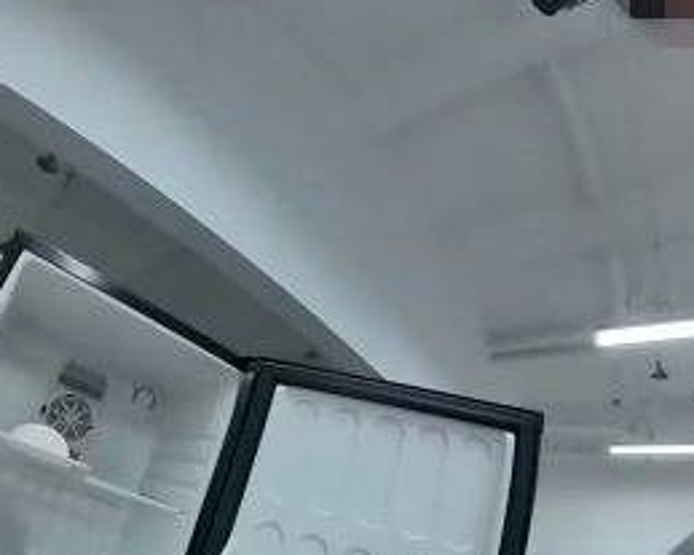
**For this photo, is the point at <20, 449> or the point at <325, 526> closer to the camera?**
The point at <20, 449>.

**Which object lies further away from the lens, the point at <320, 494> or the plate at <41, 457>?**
The point at <320, 494>.

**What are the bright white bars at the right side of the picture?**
They are long ceiling lights that are switched on.

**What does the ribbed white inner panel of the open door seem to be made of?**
It seems to be made of molded plastic.

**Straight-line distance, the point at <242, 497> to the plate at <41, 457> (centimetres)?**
About 27.9 centimeters.

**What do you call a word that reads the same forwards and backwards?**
A palindrome

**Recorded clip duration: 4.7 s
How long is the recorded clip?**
4.7 seconds

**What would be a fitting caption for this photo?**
A small fridge with its door wide open, seen at a tilt beneath a pale ceiling with strip lights.

